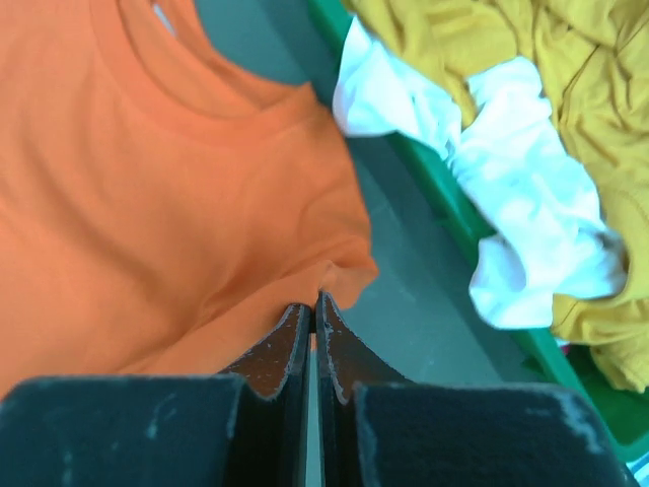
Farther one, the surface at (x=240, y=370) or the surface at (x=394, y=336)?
For the surface at (x=240, y=370) versus the surface at (x=394, y=336), the deeper object is the surface at (x=394, y=336).
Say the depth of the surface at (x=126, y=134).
Relative to the camera, the surface at (x=126, y=134) sits at a depth of 26.1 centimeters.
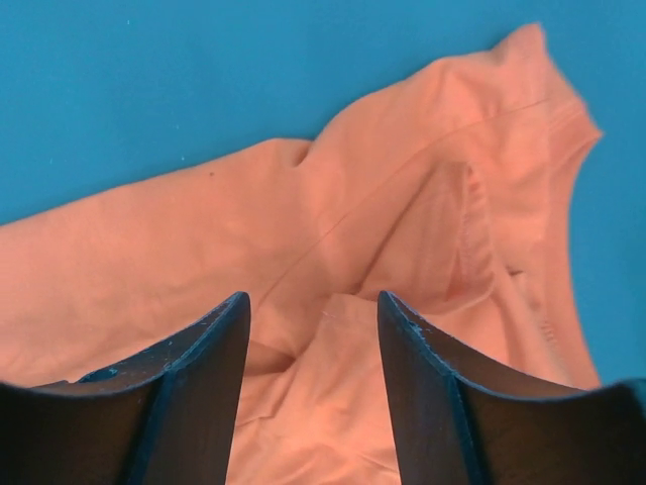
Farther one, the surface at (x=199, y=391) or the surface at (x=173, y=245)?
For the surface at (x=199, y=391) versus the surface at (x=173, y=245), the deeper object is the surface at (x=173, y=245).
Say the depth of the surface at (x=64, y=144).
Relative to the camera, the surface at (x=64, y=144) sits at a depth of 23.3 centimeters.
